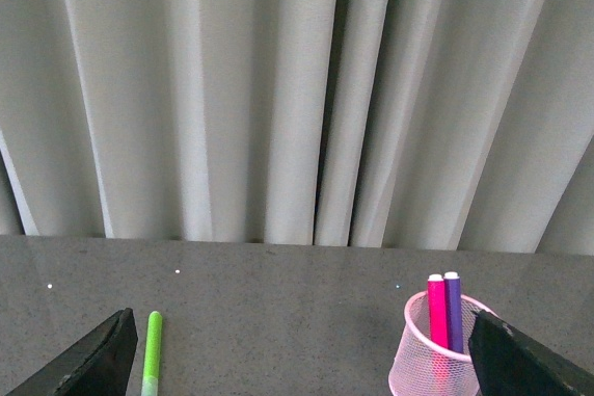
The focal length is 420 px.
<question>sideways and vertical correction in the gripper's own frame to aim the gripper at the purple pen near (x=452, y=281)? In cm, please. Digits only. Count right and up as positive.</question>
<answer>16.2, -14.7</answer>
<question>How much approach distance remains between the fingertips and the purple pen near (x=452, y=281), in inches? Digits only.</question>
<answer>8.8</answer>
